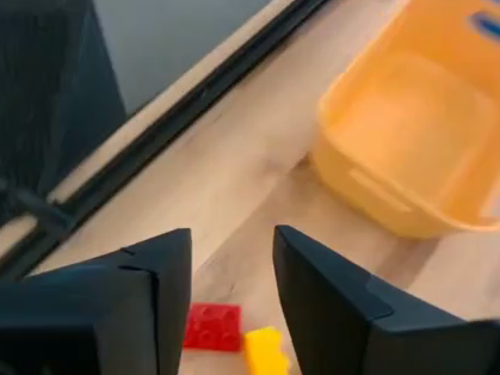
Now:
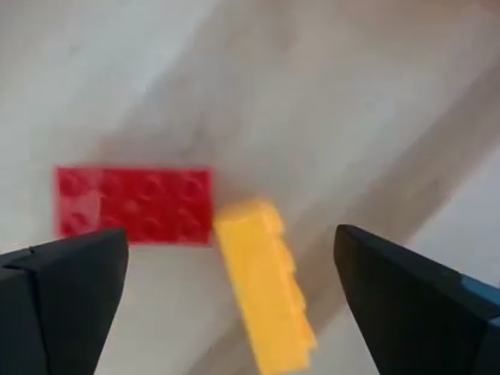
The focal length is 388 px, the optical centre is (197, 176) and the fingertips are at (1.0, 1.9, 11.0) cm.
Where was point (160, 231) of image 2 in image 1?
[211, 342]
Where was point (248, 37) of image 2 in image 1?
[259, 239]
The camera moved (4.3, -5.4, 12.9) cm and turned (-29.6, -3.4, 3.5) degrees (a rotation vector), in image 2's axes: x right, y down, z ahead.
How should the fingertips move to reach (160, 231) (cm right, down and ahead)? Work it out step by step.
Same point in image 1: (211, 342)
Lens distortion: small
With the camera's turn undone = (211, 342) rotated by (29.6, 3.4, -3.5) degrees = (236, 131)
Shift in y = 131 - 231 = -100 px
Pixels from centre = 131 - 176 = -45 px
Depth = (focal length * move down - pixels from centre * move ahead) / shift = (388 * (-5.4) - (-45) * 12.9) / (-100) = (-2095.2 - (-580.5)) / (-100) = -1514.7 / (-100) = 15.1 cm
Right of the camera = (x - centre x) * depth / focal length = (160 - 197) * 15.1 / 388 = -1.4 cm
Down from the camera = (y - centre y) * depth / focal length = (231 - 176) * 15.1 / 388 = 2.1 cm
Offset = (right, down, depth) - fingertips = (-1.4, 2.1, 15.1) - (1.0, 1.9, 11.0) = (-2.4, 0.2, 4.1) cm
Between the fingers? no
